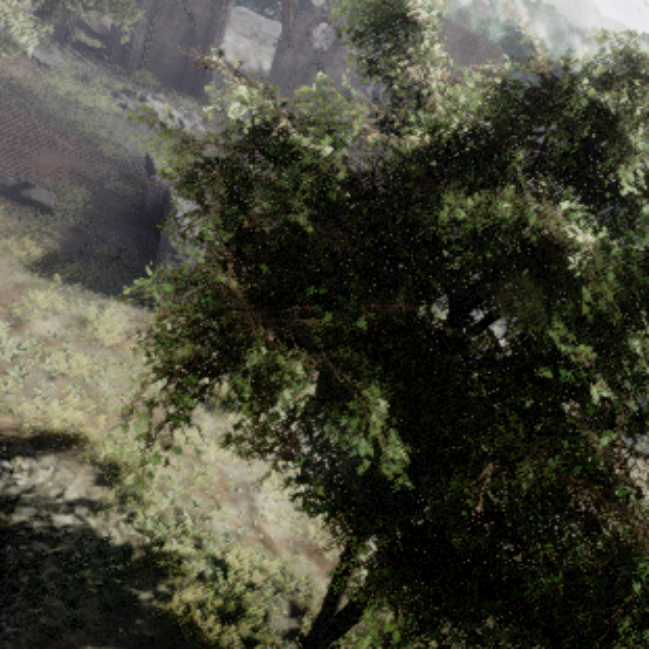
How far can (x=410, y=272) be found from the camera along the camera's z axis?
7.46m

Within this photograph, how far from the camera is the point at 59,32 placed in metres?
36.3

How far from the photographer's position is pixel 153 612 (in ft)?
34.2

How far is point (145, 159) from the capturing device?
1096 inches

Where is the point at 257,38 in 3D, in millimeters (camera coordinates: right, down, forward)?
(-4564, -22162, 55412)

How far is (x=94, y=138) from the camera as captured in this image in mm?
27352

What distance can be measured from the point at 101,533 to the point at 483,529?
781cm

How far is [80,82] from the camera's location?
32268 millimetres

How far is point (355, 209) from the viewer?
7891 mm

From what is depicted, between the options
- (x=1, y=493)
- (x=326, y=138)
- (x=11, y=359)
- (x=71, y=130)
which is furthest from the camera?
(x=71, y=130)

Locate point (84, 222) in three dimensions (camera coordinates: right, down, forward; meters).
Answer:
(-6.72, -2.89, 21.25)

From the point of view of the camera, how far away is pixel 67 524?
11383 millimetres

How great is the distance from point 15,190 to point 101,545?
12728 millimetres

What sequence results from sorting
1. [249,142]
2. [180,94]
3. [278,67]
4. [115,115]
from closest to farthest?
[249,142], [115,115], [180,94], [278,67]

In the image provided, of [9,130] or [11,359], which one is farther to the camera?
[9,130]

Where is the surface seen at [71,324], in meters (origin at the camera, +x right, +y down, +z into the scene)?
(-5.58, 0.07, 16.63)

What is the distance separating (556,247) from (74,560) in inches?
346

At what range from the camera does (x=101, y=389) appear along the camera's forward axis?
15.2 meters

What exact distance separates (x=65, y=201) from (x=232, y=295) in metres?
17.9

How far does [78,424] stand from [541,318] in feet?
34.8

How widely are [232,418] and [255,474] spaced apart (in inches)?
70.1

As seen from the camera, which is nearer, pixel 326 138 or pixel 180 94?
pixel 326 138

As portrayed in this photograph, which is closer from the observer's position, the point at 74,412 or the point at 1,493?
the point at 1,493
